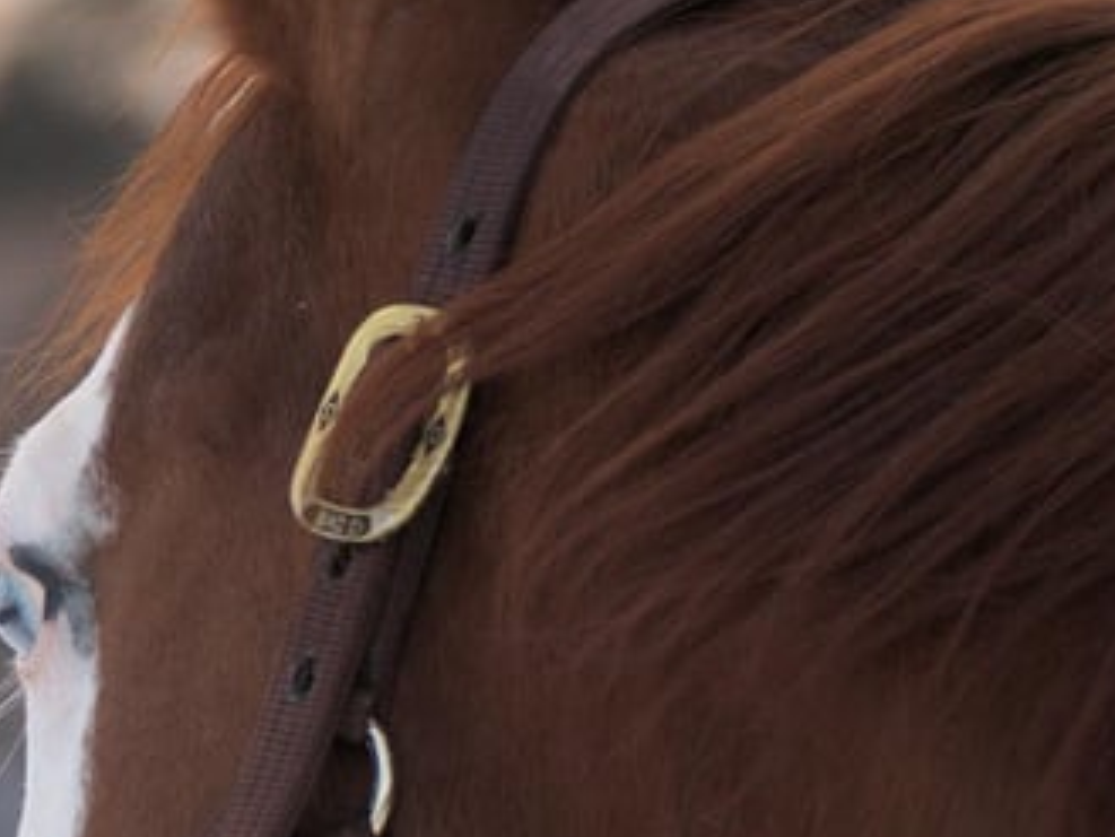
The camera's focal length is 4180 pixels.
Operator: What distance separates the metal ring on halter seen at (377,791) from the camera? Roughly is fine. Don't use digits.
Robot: one hundred five centimetres
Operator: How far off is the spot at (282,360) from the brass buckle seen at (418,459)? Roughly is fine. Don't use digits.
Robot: seven centimetres
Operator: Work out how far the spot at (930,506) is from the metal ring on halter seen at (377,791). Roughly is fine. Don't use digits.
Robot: sixteen centimetres
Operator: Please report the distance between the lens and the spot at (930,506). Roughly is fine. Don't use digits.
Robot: ninety-eight centimetres
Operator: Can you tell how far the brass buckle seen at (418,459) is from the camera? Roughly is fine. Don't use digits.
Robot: one hundred four centimetres
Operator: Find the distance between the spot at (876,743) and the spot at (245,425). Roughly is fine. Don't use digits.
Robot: twenty centimetres
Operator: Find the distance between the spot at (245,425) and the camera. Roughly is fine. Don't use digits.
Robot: one hundred ten centimetres
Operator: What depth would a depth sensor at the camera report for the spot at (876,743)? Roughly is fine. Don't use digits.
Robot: ninety-nine centimetres
